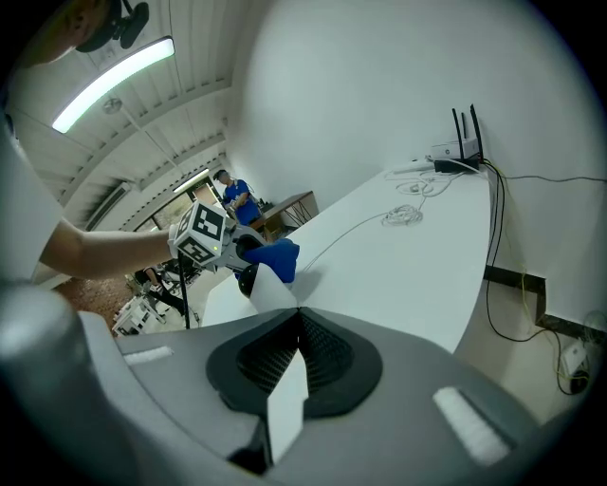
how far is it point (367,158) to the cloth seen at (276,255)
954 millimeters
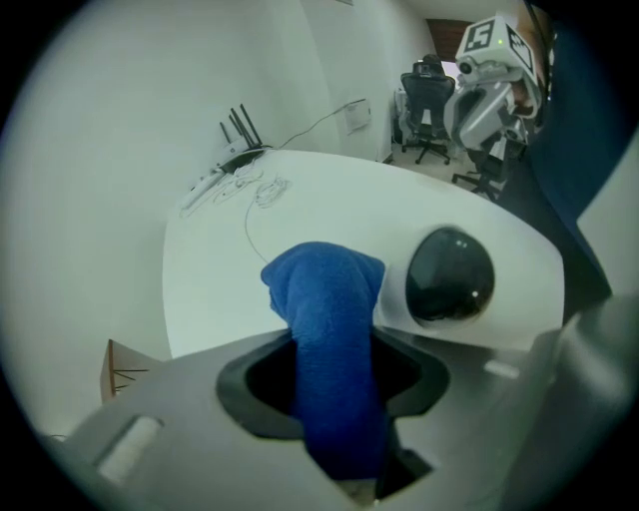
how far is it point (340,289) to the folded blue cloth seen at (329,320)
21 millimeters
